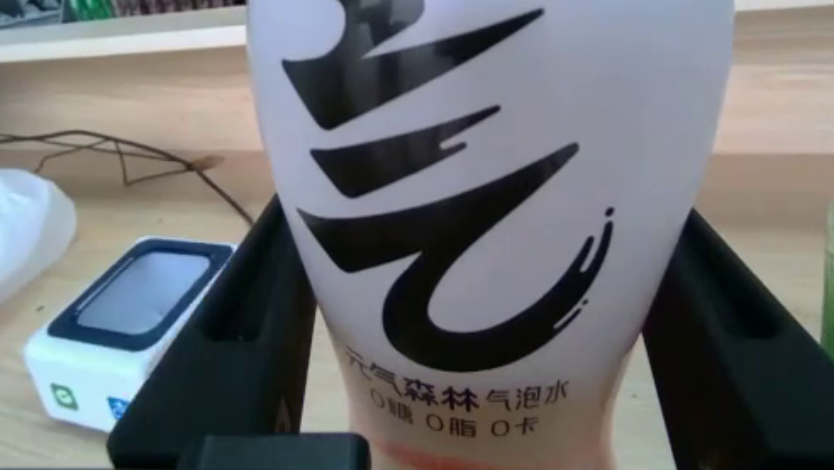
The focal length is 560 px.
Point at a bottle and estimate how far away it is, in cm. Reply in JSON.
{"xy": [485, 245], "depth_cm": 7.4}
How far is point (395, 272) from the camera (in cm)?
7.8
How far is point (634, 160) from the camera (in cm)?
7.3
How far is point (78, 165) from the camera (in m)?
0.745
